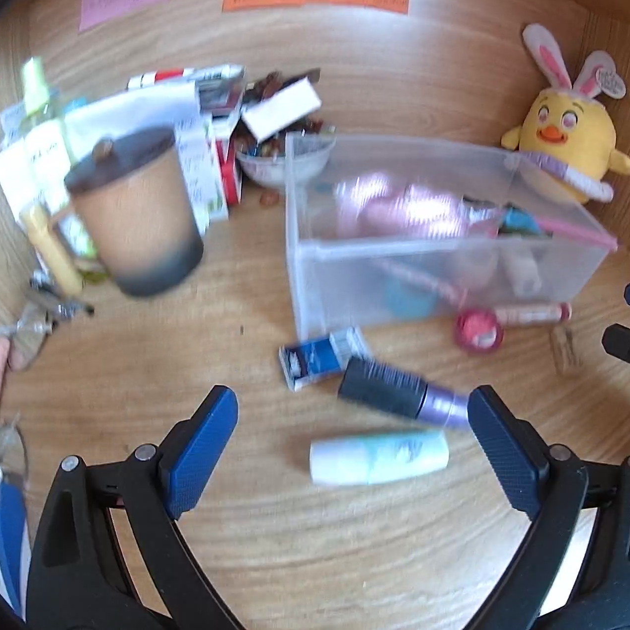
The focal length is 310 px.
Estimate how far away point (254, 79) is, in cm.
26.2
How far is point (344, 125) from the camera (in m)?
0.337
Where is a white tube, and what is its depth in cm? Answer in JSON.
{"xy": [379, 462], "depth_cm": 13.5}
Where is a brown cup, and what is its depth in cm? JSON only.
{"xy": [135, 218], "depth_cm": 15.3}
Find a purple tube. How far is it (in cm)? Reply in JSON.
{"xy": [403, 394], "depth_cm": 15.0}
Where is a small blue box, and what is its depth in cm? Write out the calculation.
Position in the image: (324, 357)
Opposite edges: (283, 371), (366, 343)
Size in pixels = √((366 - 283)² + (371 - 343)²) = 88 px
True size ≈ 5.4 cm
Distance from the camera = focal length × true size / size in pixels = 310 × 5.4 / 88 = 19.0 cm
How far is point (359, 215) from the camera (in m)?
0.143
